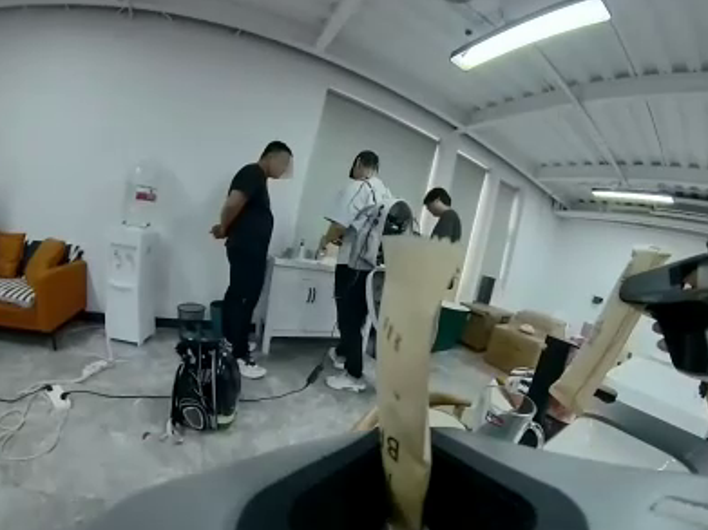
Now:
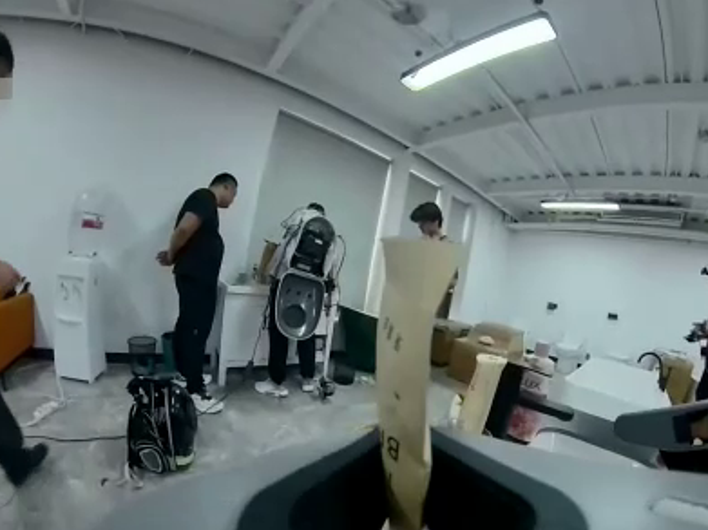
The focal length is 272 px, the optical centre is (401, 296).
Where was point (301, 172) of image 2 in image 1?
[349, 151]
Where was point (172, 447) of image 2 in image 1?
[215, 407]
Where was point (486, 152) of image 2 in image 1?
[537, 135]
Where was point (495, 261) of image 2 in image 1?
[542, 249]
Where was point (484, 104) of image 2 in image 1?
[536, 85]
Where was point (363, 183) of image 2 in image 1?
[411, 163]
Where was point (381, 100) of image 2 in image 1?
[430, 79]
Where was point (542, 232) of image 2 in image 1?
[592, 221]
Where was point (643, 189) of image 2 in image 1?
[699, 182]
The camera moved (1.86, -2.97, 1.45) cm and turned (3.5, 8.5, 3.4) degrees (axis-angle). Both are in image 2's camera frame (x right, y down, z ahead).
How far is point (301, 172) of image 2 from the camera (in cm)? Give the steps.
Same point in image 1: (349, 151)
Lens distortion: too large to triangulate
Depth: about 263.0 cm
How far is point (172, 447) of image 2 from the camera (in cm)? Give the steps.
Same point in image 1: (215, 407)
Lens distortion: too large to triangulate
Depth: about 90.1 cm
